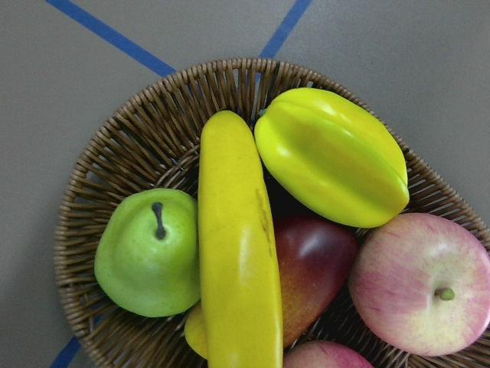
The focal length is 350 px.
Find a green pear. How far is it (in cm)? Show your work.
Pixel: (147, 256)
Opposite edges: (144, 191), (148, 316)
Size in the image = √((148 - 144)² + (316 - 191)²) = 125 px
Actual size ≈ 6.9 cm
Depth = focal length · actual size / size in the image = 350 · 6.9 / 125 = 19.3 cm
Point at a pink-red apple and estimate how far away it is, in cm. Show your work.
Pixel: (419, 281)
Opposite edges: (419, 213), (419, 354)
Size in the image = 354 - 213 = 141 px
Actual size ≈ 7.8 cm
Depth = focal length · actual size / size in the image = 350 · 7.8 / 141 = 19.4 cm
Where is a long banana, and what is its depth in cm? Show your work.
Pixel: (240, 287)
Opposite edges: (199, 241), (273, 238)
Size in the image = √((273 - 199)² + (241 - 238)²) = 74 px
Actual size ≈ 3.6 cm
Depth = focal length · actual size / size in the image = 350 · 3.6 / 74 = 17.0 cm
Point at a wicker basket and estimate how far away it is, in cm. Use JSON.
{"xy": [143, 149], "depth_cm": 23.3}
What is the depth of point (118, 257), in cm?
18.1
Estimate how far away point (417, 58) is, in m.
0.277
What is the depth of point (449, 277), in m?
0.188
